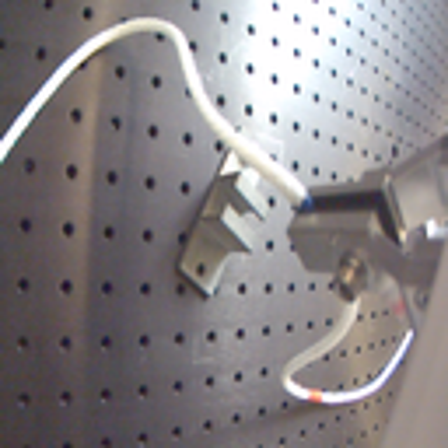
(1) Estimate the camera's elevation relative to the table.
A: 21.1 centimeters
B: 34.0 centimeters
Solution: A: 21.1 centimeters
